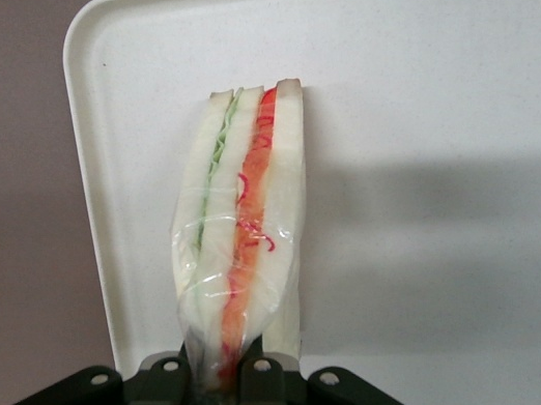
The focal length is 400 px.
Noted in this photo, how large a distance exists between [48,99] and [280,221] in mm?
178

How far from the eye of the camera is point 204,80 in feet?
0.705

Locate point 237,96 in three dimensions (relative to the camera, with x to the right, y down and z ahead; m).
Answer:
(-0.015, -0.049, 0.186)

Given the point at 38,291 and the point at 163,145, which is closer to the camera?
the point at 163,145

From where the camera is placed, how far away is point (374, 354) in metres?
0.230

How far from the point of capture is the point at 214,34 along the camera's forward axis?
20.9 cm

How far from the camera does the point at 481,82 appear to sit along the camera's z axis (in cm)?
19.2

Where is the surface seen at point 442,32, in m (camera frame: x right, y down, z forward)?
(0.080, -0.080, 0.190)

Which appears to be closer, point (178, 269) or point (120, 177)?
point (178, 269)

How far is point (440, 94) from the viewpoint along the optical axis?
0.643 feet

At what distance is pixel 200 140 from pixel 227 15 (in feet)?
0.261

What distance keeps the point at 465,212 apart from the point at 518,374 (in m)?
0.095

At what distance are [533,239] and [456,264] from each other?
0.038 m

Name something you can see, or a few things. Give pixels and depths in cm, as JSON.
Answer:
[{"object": "tray", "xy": [443, 87], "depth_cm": 19.5}, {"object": "sandwich", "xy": [240, 221], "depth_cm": 14.2}]

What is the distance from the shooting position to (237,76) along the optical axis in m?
0.211

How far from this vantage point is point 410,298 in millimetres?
220

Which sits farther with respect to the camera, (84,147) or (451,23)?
(84,147)

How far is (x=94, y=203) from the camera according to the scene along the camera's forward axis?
0.235 meters
